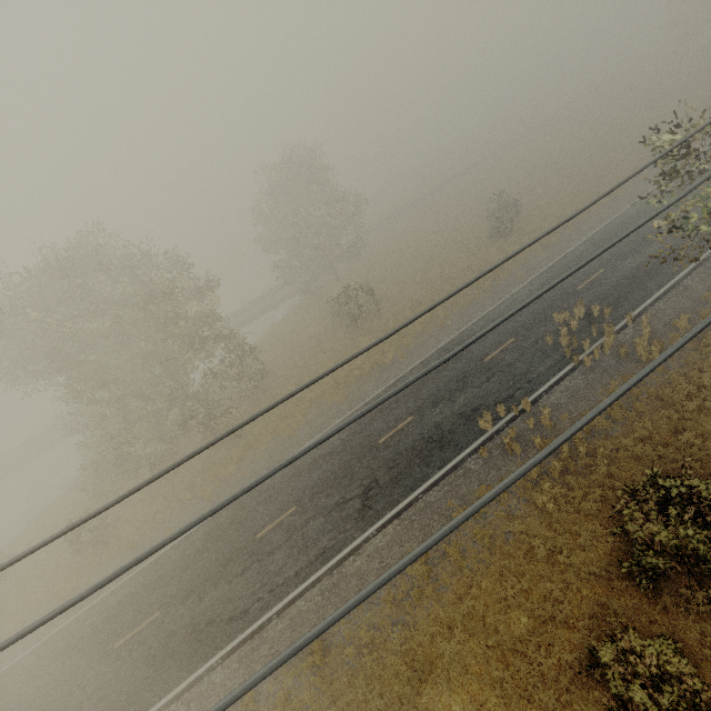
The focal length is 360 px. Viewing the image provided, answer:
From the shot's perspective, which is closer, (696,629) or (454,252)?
(696,629)

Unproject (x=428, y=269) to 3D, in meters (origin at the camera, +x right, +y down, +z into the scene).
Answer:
(6.68, -7.91, 32.66)

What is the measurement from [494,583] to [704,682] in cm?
504

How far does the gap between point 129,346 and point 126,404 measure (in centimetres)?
372

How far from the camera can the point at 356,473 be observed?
17422mm

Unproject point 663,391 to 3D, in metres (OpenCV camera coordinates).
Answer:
(12.02, 1.41, 13.86)

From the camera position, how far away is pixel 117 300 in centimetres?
2077

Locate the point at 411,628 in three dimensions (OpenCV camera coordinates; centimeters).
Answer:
(180, 877, 1144)

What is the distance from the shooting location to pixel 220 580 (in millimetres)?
16031

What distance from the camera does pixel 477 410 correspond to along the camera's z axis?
56.6 feet

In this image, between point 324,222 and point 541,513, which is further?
point 324,222

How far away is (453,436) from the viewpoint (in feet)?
54.8

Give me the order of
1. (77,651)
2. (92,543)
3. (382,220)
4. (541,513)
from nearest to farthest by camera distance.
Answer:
(541,513), (77,651), (92,543), (382,220)

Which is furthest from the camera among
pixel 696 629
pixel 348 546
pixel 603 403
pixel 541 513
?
pixel 348 546

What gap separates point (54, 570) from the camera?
2175 centimetres

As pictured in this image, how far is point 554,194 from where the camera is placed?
32.6 m

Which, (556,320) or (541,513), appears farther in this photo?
(556,320)

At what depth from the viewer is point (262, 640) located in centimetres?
1347
